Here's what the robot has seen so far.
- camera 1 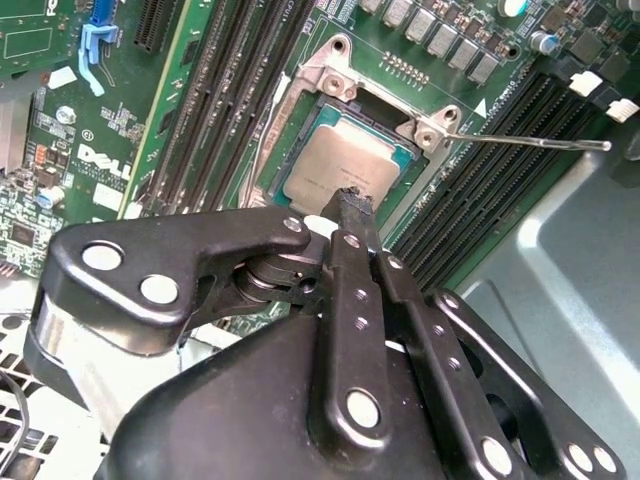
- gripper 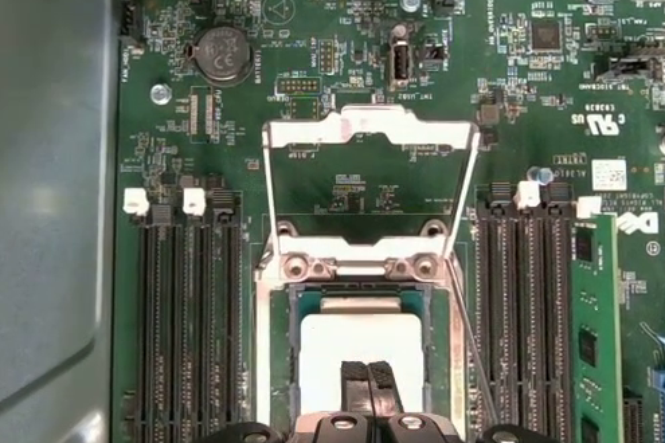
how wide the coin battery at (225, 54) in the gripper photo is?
2.1 cm
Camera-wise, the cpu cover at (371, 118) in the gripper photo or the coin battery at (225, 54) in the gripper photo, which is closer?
the cpu cover
